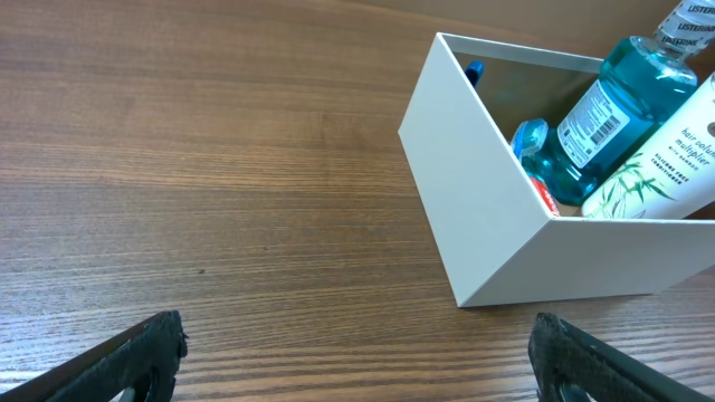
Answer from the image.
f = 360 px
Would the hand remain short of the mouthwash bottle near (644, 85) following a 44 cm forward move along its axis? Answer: no
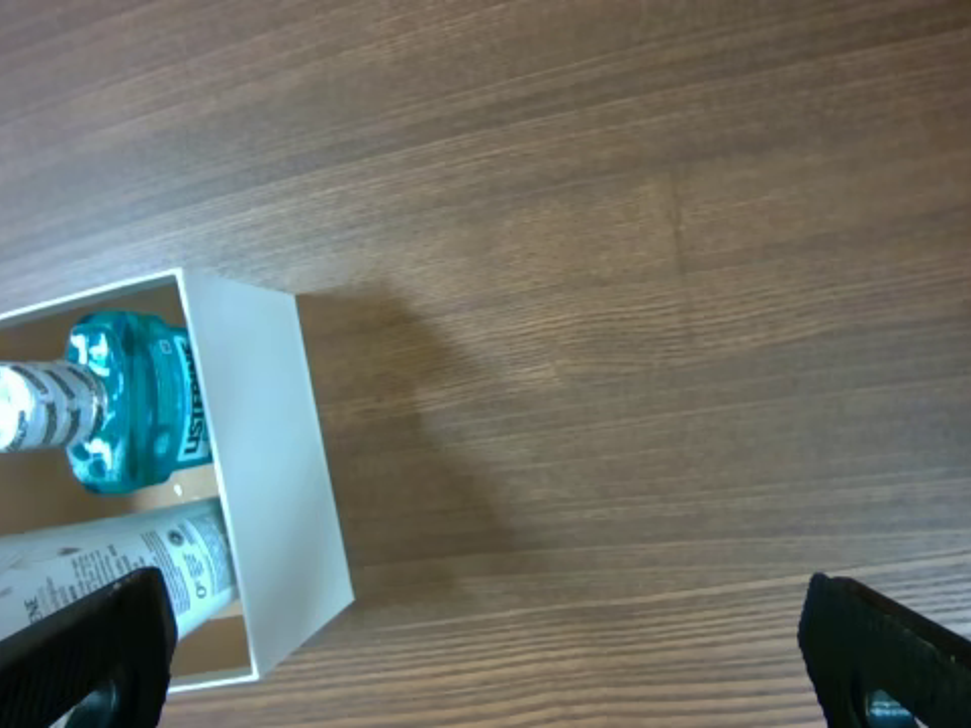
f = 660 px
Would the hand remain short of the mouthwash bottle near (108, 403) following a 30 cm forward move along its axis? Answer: no
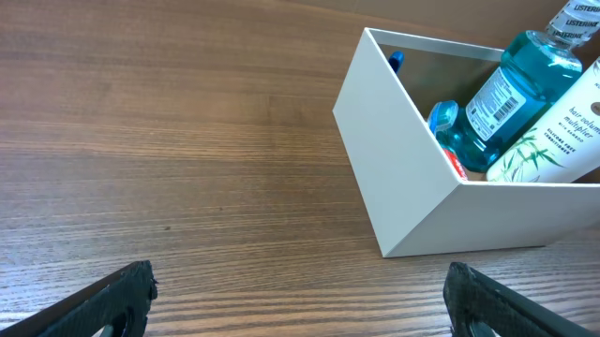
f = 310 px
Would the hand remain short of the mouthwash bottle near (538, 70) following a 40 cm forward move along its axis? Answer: no
